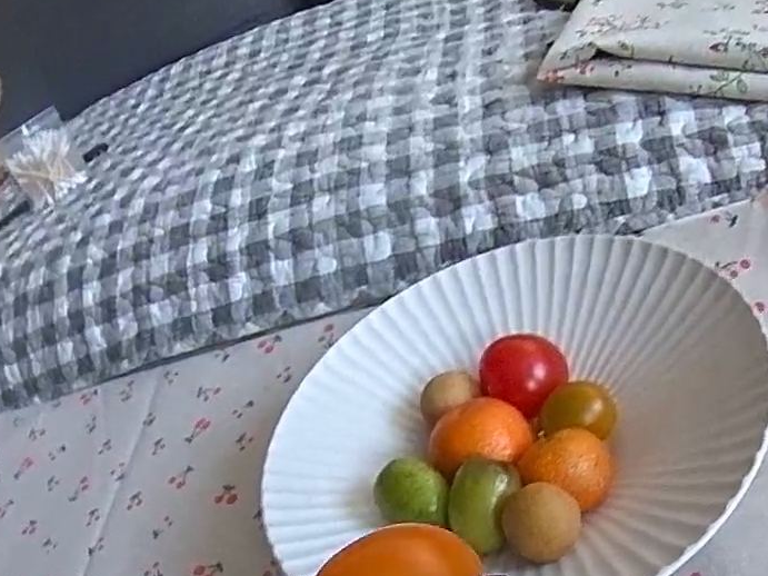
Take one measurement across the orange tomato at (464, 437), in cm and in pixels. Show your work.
Actual span ≈ 4.0 cm
Opposite edges: (428, 446), (526, 422)
Span in pixels = √((526 - 428)² + (446 - 422)²) = 101 px
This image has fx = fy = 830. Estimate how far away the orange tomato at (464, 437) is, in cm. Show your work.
Depth = focal length · actual span / span in pixels = 830 · 4.0 / 101 = 32.9 cm
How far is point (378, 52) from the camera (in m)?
0.65
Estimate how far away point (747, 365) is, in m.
0.29
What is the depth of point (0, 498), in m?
0.51
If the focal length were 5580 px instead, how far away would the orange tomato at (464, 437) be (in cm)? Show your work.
Depth = focal length · actual span / span in pixels = 5580 · 4.0 / 101 = 221.0 cm
